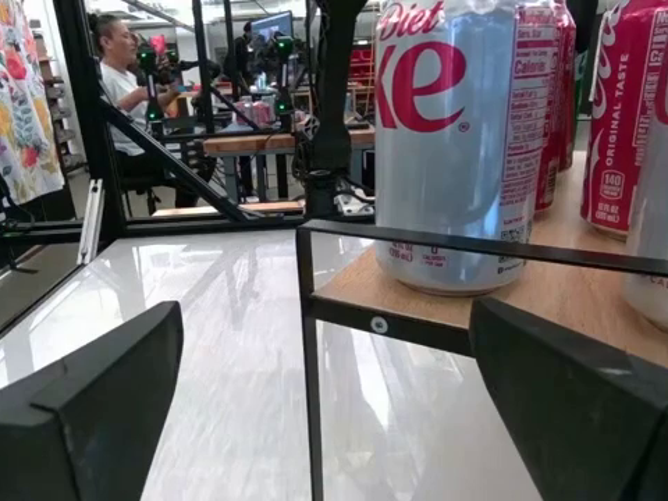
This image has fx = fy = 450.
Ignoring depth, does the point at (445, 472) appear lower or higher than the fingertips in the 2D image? Lower.
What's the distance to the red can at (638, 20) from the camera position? 8.0 inches.
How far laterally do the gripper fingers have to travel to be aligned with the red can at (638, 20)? 5.9 inches right.
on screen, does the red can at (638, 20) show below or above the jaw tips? Above.
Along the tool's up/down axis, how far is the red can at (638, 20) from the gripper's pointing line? 3.3 inches up.
